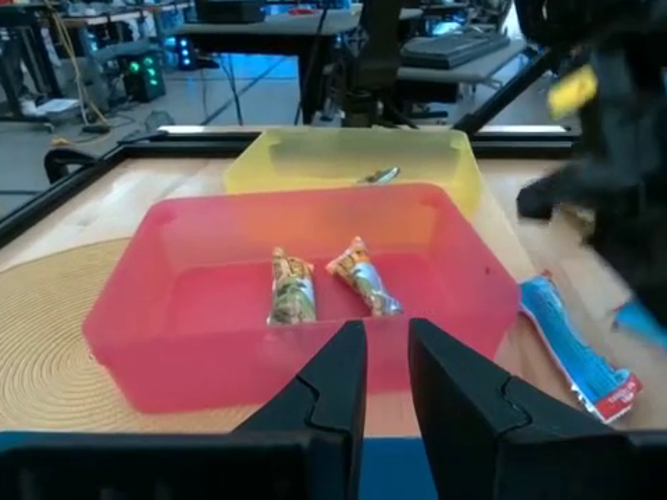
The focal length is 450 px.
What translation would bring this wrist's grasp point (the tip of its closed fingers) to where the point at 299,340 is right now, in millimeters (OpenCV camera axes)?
(-31, 32, 148)

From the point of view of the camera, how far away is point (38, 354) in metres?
0.333

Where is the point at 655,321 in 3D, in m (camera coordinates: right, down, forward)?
(0.198, 0.044, 0.270)

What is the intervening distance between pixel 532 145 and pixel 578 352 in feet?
1.457

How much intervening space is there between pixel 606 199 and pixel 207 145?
22.75 inches

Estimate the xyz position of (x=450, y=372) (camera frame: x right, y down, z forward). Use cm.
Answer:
(2.0, 2.1, 7.6)

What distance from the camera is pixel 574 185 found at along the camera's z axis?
26.1 centimetres

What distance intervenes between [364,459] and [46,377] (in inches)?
9.62

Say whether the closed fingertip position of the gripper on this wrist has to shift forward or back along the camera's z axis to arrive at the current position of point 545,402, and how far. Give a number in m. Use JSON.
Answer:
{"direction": "back", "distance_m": 0.044}

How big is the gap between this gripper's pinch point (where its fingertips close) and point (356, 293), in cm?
27.1

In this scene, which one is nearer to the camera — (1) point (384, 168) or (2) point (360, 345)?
(2) point (360, 345)

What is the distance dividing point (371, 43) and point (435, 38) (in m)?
0.594

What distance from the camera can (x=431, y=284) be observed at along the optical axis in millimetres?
389

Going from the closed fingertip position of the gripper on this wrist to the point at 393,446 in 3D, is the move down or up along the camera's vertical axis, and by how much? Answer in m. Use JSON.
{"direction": "down", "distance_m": 0.065}

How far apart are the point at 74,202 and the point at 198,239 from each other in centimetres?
27.2

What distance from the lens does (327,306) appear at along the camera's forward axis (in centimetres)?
36.7

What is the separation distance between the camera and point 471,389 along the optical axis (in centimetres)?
6.9

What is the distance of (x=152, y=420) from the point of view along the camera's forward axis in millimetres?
280

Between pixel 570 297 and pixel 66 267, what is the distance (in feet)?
1.514

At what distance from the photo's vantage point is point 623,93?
0.283 m

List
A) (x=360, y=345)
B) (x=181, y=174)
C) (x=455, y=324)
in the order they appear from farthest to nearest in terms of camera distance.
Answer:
(x=181, y=174) > (x=455, y=324) > (x=360, y=345)

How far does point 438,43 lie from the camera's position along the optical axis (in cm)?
102.2

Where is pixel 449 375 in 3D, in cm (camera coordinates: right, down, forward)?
(2.0, 2.1, 7.5)

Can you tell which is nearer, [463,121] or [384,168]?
[384,168]

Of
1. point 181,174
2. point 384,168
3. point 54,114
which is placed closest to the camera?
point 384,168

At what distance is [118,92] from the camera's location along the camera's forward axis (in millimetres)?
4178
